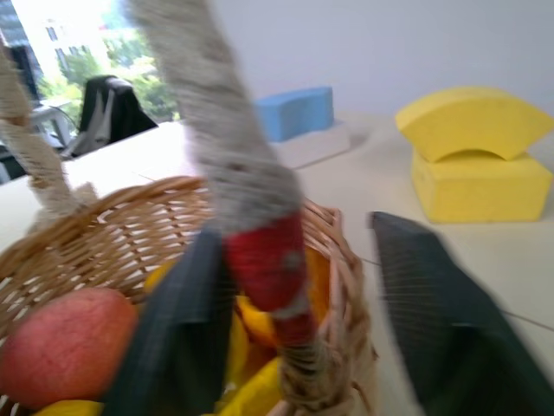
What's the camera depth reading for point <224, 183>? -> Roughly 6.1 centimetres.
Where along the depth axis is point <521, 145>, counting from the camera? -> Looks like 28.9 centimetres.
Estimate depth: point <54, 288>. -> The depth is 20.5 centimetres.
Give me the depth of point <196, 114>. -> It's roughly 6.1 centimetres from the lens.
If I'm looking through this camera, how far away is point <138, 210>? -> It's roughly 23.3 centimetres from the lens.
Compute the depth of point <42, 308> in camera coordinates. -> Maybe 18.7 centimetres.
